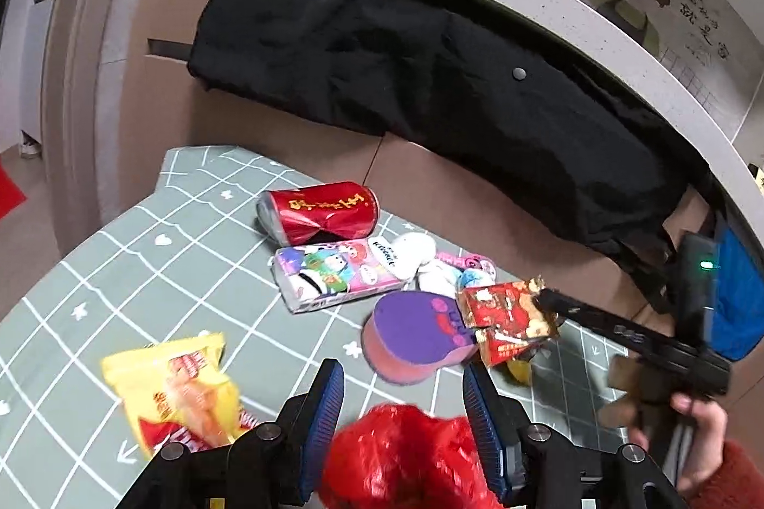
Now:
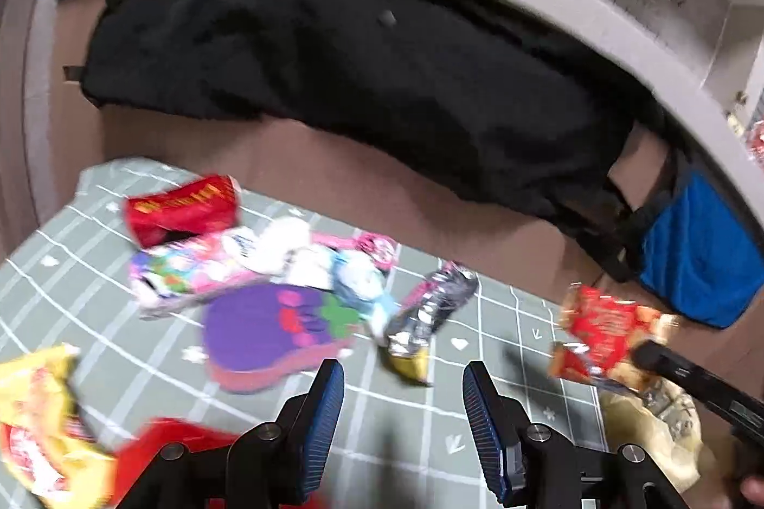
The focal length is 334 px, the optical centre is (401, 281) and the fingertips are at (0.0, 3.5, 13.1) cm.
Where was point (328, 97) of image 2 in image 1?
[457, 130]
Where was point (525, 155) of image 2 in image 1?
[609, 205]
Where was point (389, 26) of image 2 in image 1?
[520, 79]
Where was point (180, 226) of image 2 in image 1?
[329, 229]
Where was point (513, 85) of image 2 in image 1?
[609, 148]
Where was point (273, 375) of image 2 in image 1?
[434, 369]
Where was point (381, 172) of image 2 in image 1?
[485, 201]
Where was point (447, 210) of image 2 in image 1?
[533, 240]
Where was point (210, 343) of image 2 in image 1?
[381, 340]
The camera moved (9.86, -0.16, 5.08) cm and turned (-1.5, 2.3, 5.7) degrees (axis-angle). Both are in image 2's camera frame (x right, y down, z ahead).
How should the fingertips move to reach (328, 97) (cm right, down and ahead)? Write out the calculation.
Same point in image 1: (457, 130)
Lens distortion: too large to triangulate
Depth by eye: about 27.5 cm
Right of the camera: about -6.8 cm
Down from the camera: about -17.3 cm
From the fingertips = (right, down, depth) - fingertips = (-6.8, -17.3, 27.5) - (0.0, 3.5, 13.1) = (-6.8, -20.8, 14.4) cm
Between the fingers? no
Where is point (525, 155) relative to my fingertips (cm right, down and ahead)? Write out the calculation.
Same point in image 1: (609, 205)
Lens distortion: too large to triangulate
Depth by eye: about 27.7 cm
Right of the camera: about 11.4 cm
Down from the camera: about -11.6 cm
From the fingertips = (right, down, depth) - fingertips = (11.4, -11.6, 27.7) - (0.0, 3.5, 13.1) = (11.4, -15.1, 14.6) cm
Between the fingers? no
